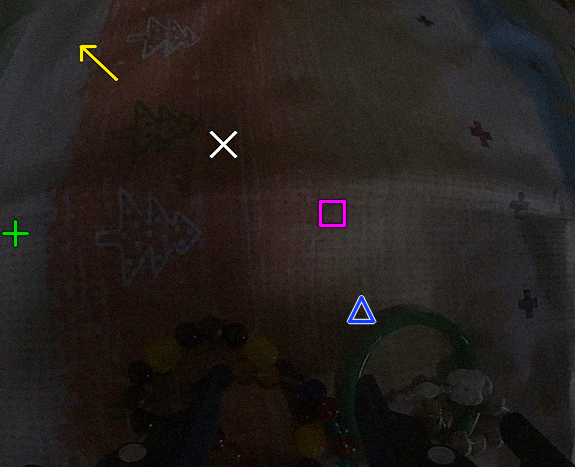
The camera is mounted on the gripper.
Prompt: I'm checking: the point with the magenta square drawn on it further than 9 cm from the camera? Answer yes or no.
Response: Yes.

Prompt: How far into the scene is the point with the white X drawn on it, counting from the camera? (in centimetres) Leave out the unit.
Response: 16.3

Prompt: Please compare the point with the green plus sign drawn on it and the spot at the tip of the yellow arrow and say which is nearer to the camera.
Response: point with the green plus sign drawn on it

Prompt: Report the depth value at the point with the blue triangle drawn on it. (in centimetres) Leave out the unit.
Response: 15.1

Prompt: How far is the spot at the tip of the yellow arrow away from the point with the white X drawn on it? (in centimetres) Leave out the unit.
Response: 11.8

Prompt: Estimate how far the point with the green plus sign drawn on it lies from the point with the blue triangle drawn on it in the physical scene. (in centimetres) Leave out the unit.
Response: 15.1

